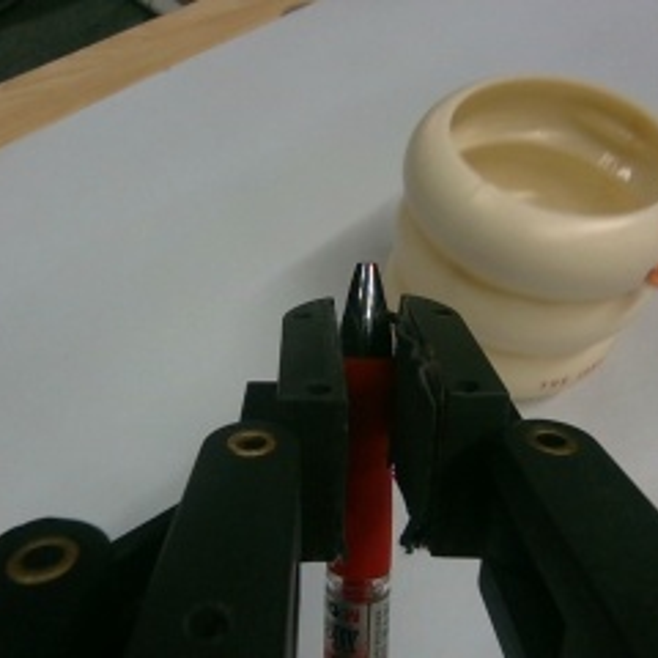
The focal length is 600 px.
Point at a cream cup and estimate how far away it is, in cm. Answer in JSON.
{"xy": [546, 228], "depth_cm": 18.3}
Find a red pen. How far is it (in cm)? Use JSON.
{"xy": [360, 453], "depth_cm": 10.3}
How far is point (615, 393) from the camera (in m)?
0.26
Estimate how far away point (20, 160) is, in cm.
34.5
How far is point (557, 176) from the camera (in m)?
0.25
